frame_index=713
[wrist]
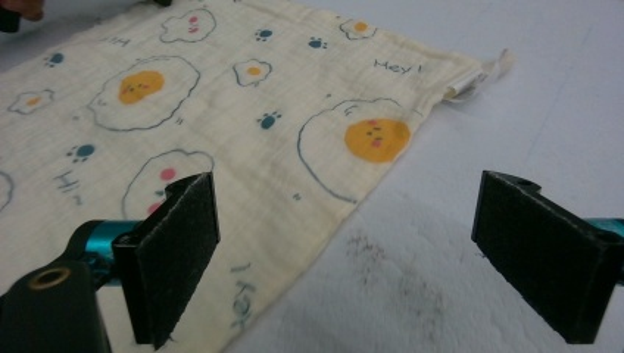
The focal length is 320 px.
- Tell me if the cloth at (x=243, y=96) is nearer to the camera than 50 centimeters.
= Yes.
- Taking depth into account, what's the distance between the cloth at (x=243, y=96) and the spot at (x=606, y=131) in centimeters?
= 21
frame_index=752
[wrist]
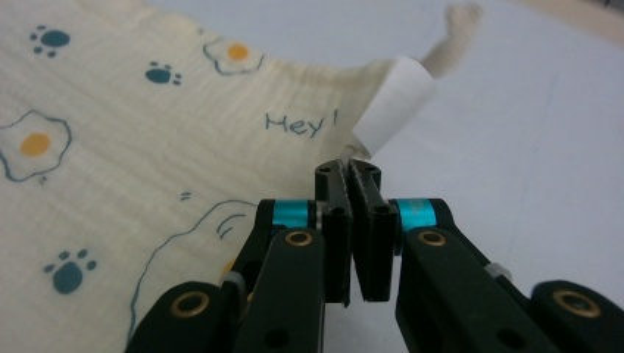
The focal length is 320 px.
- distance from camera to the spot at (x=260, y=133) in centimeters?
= 14
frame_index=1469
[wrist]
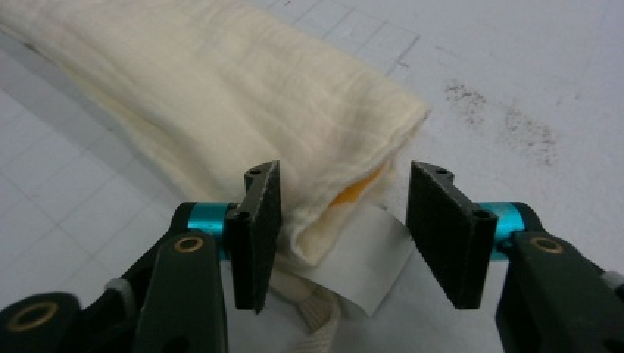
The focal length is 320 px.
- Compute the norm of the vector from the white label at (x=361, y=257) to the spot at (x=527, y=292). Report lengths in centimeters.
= 5
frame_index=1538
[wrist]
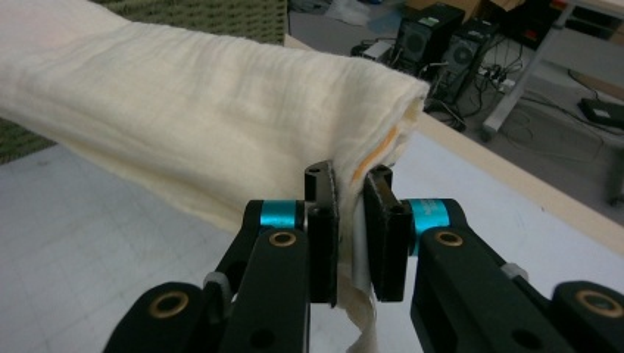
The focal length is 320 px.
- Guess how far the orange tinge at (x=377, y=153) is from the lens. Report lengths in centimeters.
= 10
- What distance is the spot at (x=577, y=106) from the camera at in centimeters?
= 179
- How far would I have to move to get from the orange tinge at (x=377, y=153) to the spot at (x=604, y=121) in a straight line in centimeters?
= 220
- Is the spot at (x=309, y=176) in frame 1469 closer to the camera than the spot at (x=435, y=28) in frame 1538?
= Yes.
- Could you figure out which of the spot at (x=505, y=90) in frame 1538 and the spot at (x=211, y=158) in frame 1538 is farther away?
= spot at (x=505, y=90) in frame 1538
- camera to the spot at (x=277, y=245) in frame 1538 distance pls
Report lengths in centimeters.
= 7
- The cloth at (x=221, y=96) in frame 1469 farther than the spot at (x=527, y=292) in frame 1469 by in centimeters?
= 7
